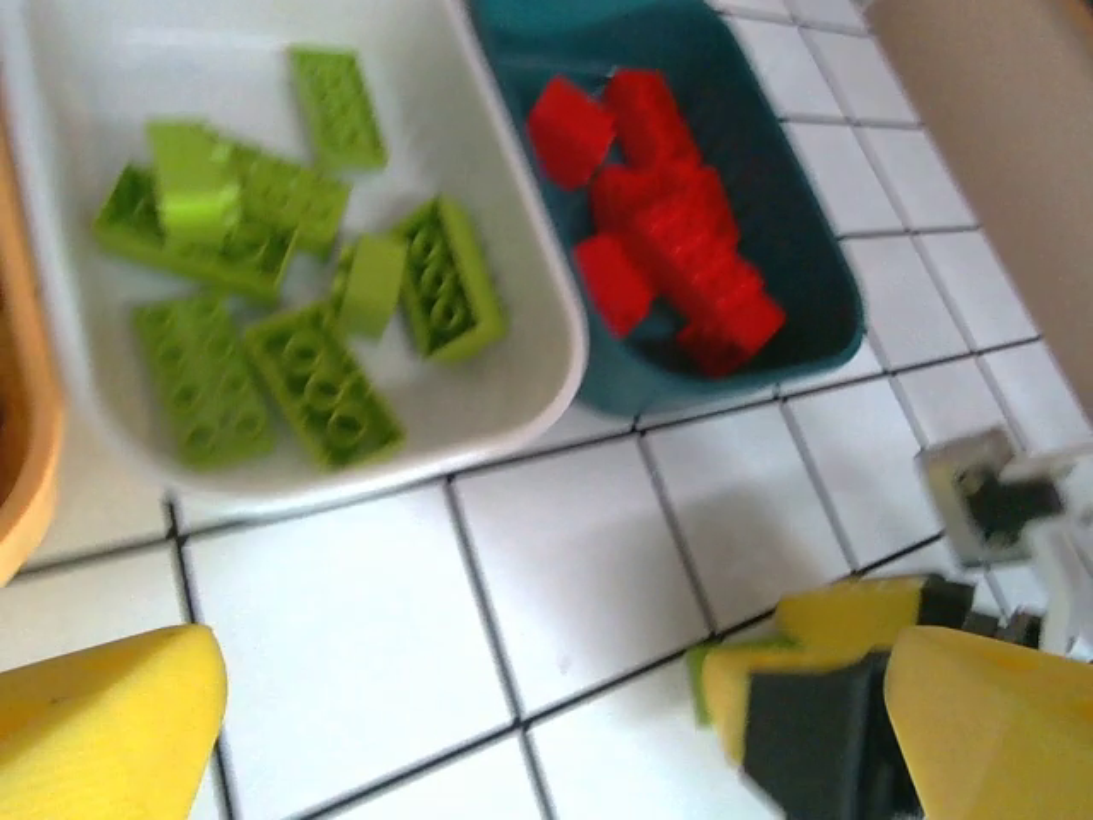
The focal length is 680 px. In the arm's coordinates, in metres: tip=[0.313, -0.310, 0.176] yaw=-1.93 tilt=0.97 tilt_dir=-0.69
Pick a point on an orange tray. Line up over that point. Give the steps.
Orange tray: at (36, 393)
Spot straight below the gripper: (340, 700)
Error right in the image: about -0.096 m
Error up in the image: about 0.068 m
Image right, in the arm's axes = (cos(yaw), sin(yaw)) = (cos(-1.93), sin(-1.93)) = (-0.352, -0.936)
Image up, in the arm's axes = (-sin(yaw), cos(yaw)) = (0.936, -0.352)
Move = error right * image right + error up * image up = -0.096 * (-0.352, -0.936) + 0.068 * (0.936, -0.352) = (0.097, 0.066) m
Target = tip + move = (0.313, -0.310) + (0.097, 0.066) = (0.410, -0.244) m
Length of the move = sqrt(0.097^2 + 0.066^2) = 0.117 m
Lined up before the move (within 0.02 m)? 0.117 >= 0.02, so no
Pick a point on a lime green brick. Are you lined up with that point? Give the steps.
Lime green brick: at (207, 388)
Spot straight below the gripper: (340, 700)
Error right in the image: about -0.061 m
Error up in the image: about 0.100 m
Image right, in the arm's axes = (cos(yaw), sin(yaw)) = (cos(-1.93), sin(-1.93)) = (-0.352, -0.936)
Image up, in the arm's axes = (-sin(yaw), cos(yaw)) = (0.936, -0.352)
Move = error right * image right + error up * image up = -0.061 * (-0.352, -0.936) + 0.100 * (0.936, -0.352) = (0.115, 0.022) m
Target = tip + move = (0.313, -0.310) + (0.115, 0.022) = (0.428, -0.288) m
Length of the move = sqrt(0.115^2 + 0.022^2) = 0.117 m
Lined up (within 0.02 m)? 0.117 >= 0.02, so no
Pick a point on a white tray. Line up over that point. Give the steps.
White tray: at (99, 67)
Spot straight below the gripper: (340, 700)
Error right in the image: about -0.127 m
Error up in the image: about 0.234 m
Image right, in the arm's axes = (cos(yaw), sin(yaw)) = (cos(-1.93), sin(-1.93)) = (-0.352, -0.936)
Image up, in the arm's axes = (-sin(yaw), cos(yaw)) = (0.936, -0.352)
Move = error right * image right + error up * image up = -0.127 * (-0.352, -0.936) + 0.234 * (0.936, -0.352) = (0.264, 0.037) m
Target = tip + move = (0.313, -0.310) + (0.264, 0.037) = (0.577, -0.273) m
Length of the move = sqrt(0.264^2 + 0.037^2) = 0.267 m
Lined up before the move (within 0.02 m)? 0.267 >= 0.02, so no
